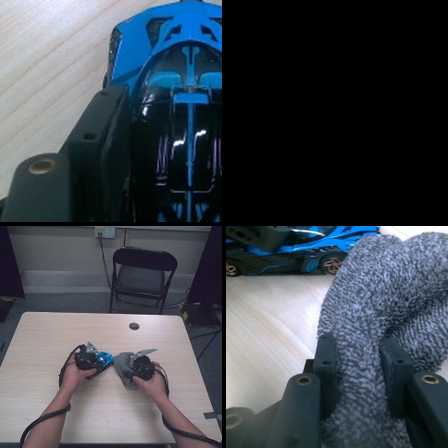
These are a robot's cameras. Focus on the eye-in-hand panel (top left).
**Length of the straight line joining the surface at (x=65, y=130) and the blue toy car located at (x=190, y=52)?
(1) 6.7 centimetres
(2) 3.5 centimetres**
(1)

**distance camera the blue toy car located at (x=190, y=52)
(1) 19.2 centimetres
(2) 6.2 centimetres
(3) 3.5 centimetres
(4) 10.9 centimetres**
(4)

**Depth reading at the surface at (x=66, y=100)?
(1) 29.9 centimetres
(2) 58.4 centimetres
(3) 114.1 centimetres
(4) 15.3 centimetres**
(4)

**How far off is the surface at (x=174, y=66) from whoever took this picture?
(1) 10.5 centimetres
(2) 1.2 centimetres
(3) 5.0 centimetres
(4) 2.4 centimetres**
(1)

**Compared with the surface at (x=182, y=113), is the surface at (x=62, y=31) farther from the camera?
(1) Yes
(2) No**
(1)

